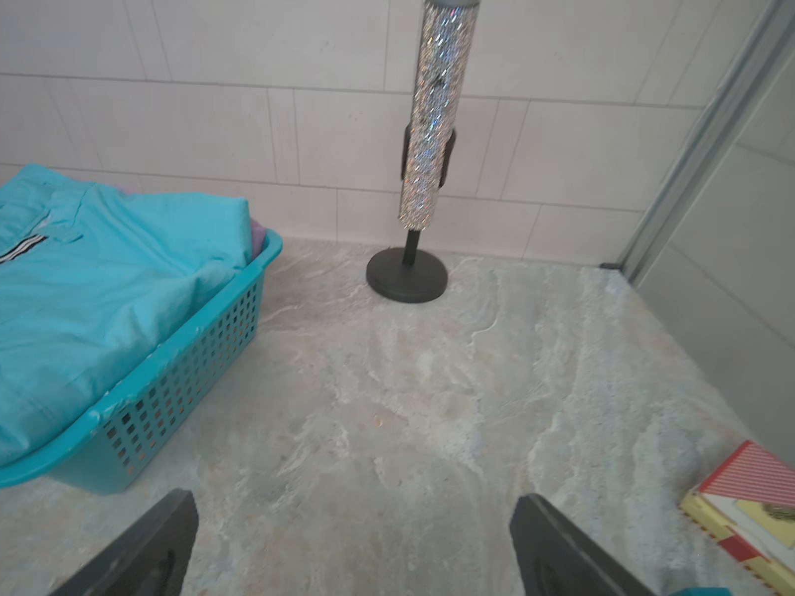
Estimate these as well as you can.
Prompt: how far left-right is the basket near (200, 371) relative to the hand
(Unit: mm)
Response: 135 mm to the left

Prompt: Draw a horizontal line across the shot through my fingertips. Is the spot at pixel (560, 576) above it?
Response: no

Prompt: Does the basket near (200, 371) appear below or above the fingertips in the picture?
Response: above

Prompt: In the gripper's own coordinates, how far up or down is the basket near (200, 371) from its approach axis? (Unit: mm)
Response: 84 mm down

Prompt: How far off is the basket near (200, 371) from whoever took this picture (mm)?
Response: 281 mm

